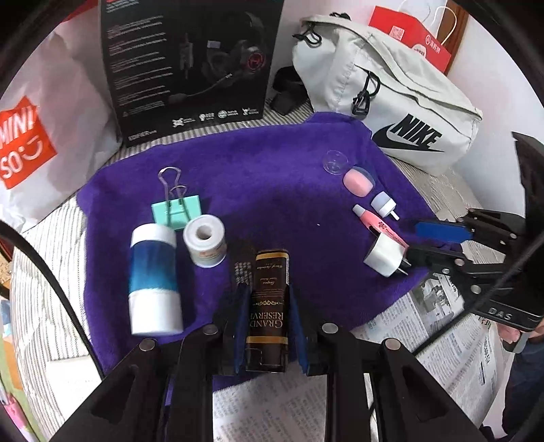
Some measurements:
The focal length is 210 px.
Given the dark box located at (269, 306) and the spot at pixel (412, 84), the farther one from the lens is the spot at pixel (412, 84).
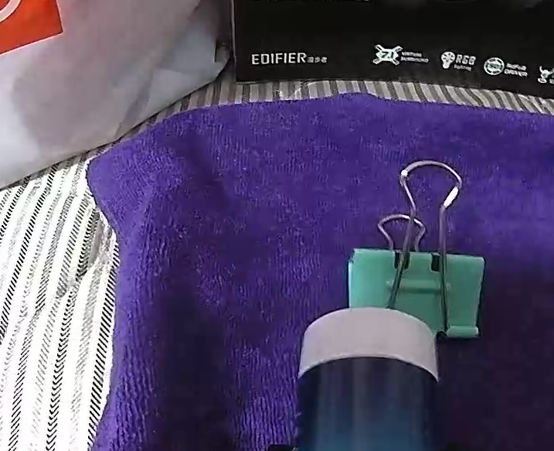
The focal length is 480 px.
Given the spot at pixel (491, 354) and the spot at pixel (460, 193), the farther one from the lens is the spot at pixel (460, 193).
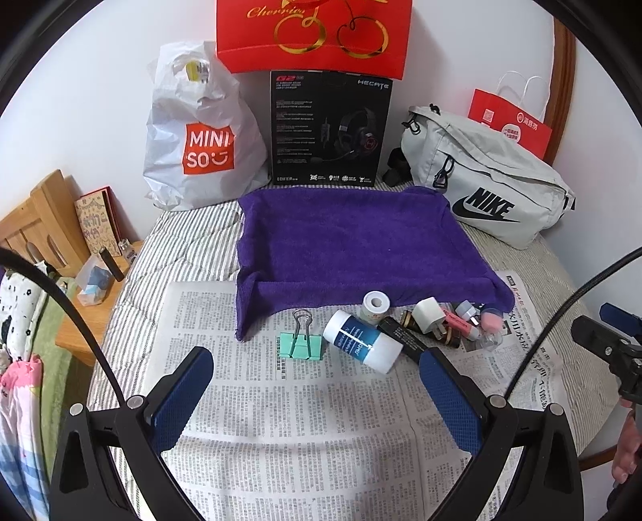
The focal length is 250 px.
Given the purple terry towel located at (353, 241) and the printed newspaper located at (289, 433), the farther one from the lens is the purple terry towel.
